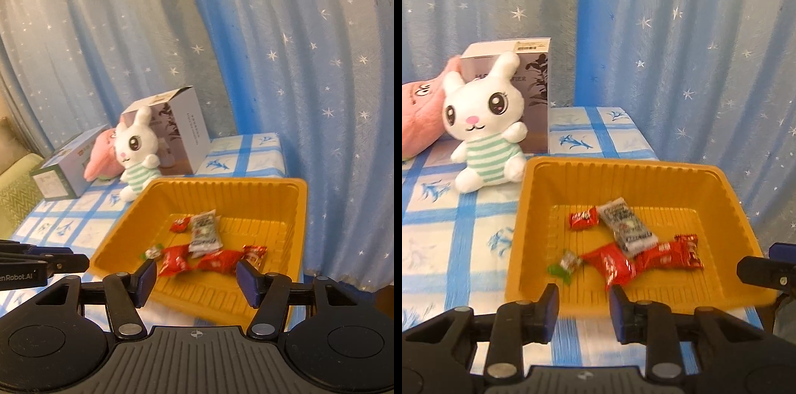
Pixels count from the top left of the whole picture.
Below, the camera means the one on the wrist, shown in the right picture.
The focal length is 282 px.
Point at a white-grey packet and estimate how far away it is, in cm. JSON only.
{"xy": [627, 226], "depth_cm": 34.1}
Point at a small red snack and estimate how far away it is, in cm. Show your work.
Pixel: (583, 219)
Opposite edges: (569, 224), (598, 215)
Apparent size = √((598 - 569)² + (224 - 215)²) = 30 px
Physical size ≈ 3.9 cm
Depth = focal length × physical size / apparent size = 282 × 3.9 / 30 = 36.7 cm
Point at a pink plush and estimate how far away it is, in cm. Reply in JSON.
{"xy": [407, 123], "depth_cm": 38.1}
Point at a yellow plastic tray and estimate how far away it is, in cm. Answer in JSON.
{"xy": [531, 216], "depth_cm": 30.5}
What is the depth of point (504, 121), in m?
0.351
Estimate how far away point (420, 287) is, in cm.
29.3
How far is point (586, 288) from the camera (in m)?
0.313
